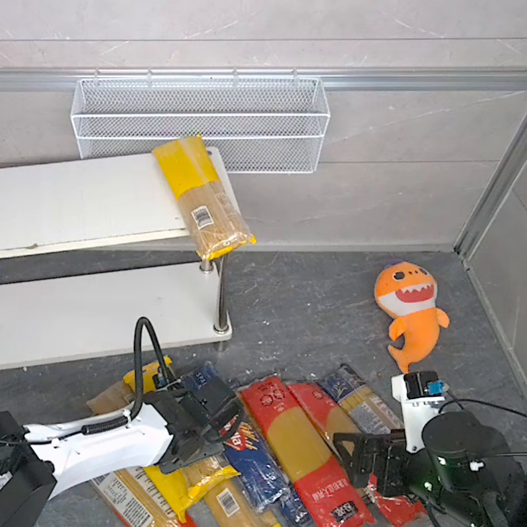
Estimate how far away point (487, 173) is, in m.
1.12
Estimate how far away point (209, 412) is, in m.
0.69
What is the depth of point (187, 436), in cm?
63.5
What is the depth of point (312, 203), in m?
1.18
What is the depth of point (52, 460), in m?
0.48
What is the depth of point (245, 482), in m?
0.83
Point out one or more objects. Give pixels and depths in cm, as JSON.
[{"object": "yellow spaghetti bag with barcode", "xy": [215, 227], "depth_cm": 73.0}, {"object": "orange shark plush toy", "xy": [406, 291], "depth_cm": 104.6}, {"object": "red yellow spaghetti bag", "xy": [332, 499], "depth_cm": 80.7}, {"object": "white wire mesh basket", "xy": [281, 134], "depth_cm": 89.9}, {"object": "white two-tier shelf", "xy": [59, 265], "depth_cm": 121.0}]
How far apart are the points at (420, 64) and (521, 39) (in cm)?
16.5
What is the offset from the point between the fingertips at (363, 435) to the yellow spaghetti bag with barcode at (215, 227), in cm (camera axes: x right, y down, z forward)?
-20.0, -28.6, 1.6
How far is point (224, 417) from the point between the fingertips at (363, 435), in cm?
19.0
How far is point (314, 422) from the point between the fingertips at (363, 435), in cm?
19.1
